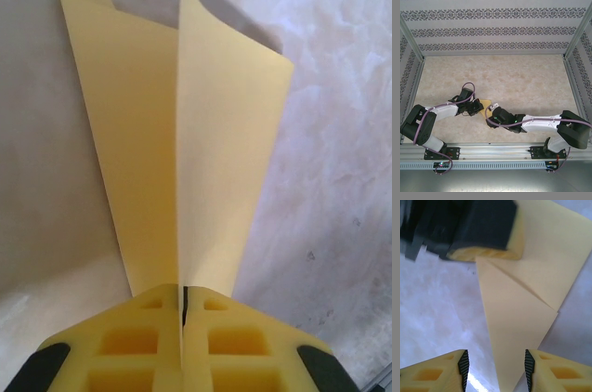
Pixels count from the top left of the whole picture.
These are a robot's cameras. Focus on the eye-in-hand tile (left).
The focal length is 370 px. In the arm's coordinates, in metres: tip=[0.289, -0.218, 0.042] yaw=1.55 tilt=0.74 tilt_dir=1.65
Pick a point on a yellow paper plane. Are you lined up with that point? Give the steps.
Yellow paper plane: pixel (187, 161)
Going straight down, the gripper lands at: (124, 259)
Offset right in the image ≈ 0.022 m
Offset up in the image ≈ 0.027 m
Image right, in the arm's axes = (cos(yaw), sin(yaw)) = (cos(1.55), sin(1.55)) = (0.021, 1.000)
Image up, in the arm's axes = (-sin(yaw), cos(yaw)) = (-1.000, 0.021)
Move = offset right · image right + offset up · image up = 0.022 · (0.021, 1.000) + 0.027 · (-1.000, 0.021) = (-0.027, 0.023) m
Target = tip + move = (0.289, -0.218) + (-0.027, 0.023) = (0.262, -0.195) m
Length of the move = √((-0.027)² + 0.023²) = 0.035 m
Lined up (within 0.02 m)? 0.035 ≥ 0.02, so no
